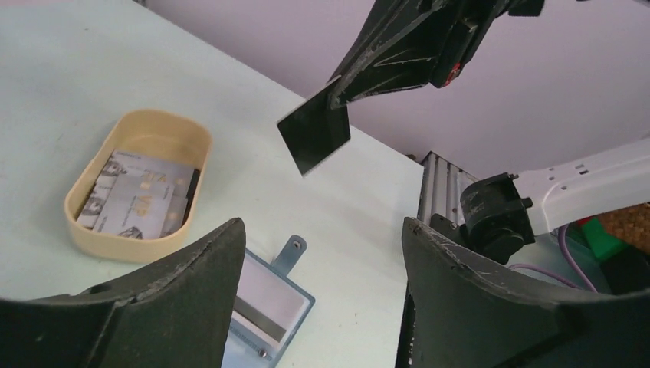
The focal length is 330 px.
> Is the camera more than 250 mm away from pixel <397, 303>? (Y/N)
Y
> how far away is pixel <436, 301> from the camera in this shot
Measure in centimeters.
Pixel <436, 301> sits about 10.4 cm away.
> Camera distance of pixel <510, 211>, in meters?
0.368 m or so.
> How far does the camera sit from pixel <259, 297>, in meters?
I'd estimate 0.314 m.
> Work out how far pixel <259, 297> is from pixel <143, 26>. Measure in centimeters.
Somewhere around 57.1 cm.
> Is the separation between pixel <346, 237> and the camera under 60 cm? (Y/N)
Y
